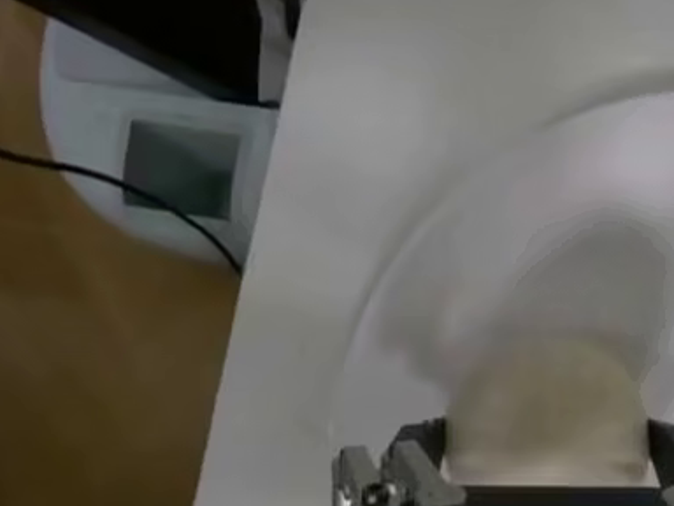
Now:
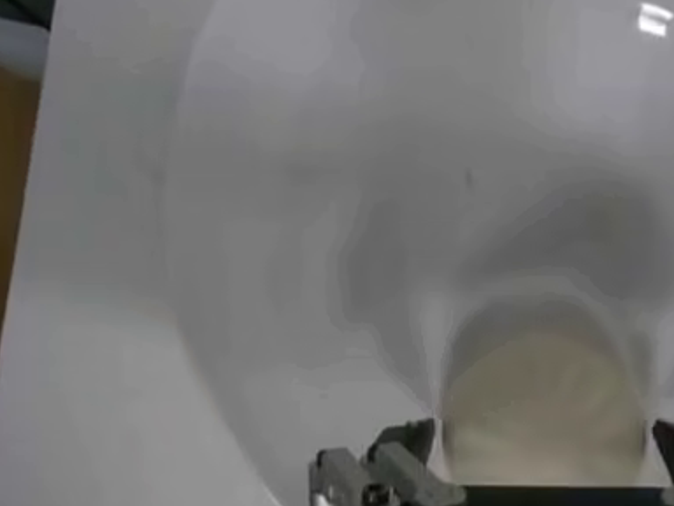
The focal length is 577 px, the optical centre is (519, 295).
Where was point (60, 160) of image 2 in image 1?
[237, 415]
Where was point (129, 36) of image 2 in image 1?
[297, 308]
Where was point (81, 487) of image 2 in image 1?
out of view
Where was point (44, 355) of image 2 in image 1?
out of view
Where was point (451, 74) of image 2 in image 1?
[570, 329]
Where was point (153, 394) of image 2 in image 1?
out of view
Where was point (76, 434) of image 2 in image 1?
out of view
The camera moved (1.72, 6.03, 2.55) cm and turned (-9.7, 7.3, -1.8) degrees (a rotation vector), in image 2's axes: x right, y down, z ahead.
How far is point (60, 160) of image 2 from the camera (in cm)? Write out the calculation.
Same point in image 1: (237, 415)
Lens distortion: small
Corrected for the turn = (237, 415) rotated by (9.7, -7.3, 1.8) degrees = (144, 310)
Parallax in y = 310 - 160 = 150 px
Pixels from centre = 310 - 295 = 15 px
Depth = (focal length * move down - pixels from centre * move ahead) / parallax = (577 * 6.03 - 15 * 2.55) / 150 = (3479.31 - 38.25) / 150 = 3441.06 / 150 = 22.9 cm
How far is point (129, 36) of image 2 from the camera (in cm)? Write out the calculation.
Same point in image 1: (297, 308)
Lens distortion: small
Corrected for the turn = (297, 308) rotated by (9.7, -7.3, 1.8) degrees = (206, 199)
Parallax in y = 199 - 36 = 163 px
Pixels from centre = 199 - 295 = -96 px
Depth = (focal length * move down - pixels from centre * move ahead) / parallax = (577 * 6.03 - (-96) * 2.55) / 163 = (3479.31 - (-244.8)) / 163 = 3724.11 / 163 = 22.8 cm
